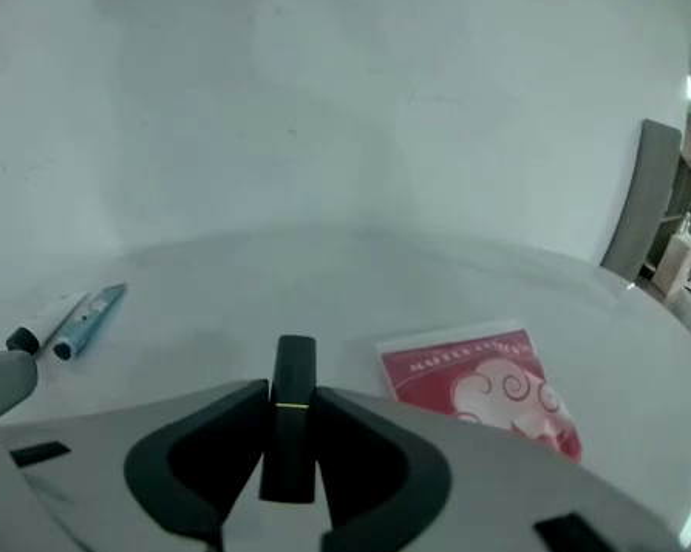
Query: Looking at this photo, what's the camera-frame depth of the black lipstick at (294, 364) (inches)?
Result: 4.3 inches
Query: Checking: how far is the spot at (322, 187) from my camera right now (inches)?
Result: 11.3 inches
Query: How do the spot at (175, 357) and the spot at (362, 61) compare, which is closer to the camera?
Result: The spot at (175, 357)
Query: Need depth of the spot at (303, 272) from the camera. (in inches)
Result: 9.0 inches
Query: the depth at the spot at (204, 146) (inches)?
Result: 8.7 inches
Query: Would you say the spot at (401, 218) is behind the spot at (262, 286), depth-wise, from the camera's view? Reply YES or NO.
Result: YES
